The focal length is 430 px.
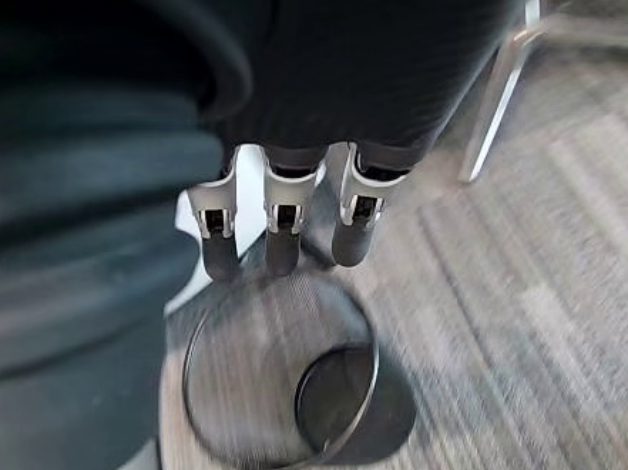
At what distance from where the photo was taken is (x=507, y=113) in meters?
0.701

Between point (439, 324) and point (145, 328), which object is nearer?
point (145, 328)

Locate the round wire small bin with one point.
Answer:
(247, 412)

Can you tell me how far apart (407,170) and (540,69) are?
0.693 metres

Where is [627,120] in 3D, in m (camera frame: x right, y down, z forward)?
(0.401, -0.143, 0.629)

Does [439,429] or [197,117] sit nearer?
[197,117]

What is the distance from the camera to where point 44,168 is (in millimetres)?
46

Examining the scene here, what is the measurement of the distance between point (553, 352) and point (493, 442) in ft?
0.424

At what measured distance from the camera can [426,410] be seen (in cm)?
55.9

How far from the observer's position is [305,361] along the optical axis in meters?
0.664

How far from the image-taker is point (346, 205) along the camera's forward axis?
0.493 feet

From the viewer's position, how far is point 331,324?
67.4 cm

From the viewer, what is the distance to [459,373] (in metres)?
0.565

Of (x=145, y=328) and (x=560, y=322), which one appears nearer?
(x=145, y=328)

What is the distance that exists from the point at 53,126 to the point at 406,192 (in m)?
0.697

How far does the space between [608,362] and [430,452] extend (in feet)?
0.739

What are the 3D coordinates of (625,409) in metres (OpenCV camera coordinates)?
(0.338, 0.191, 0.488)

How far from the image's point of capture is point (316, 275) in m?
0.724
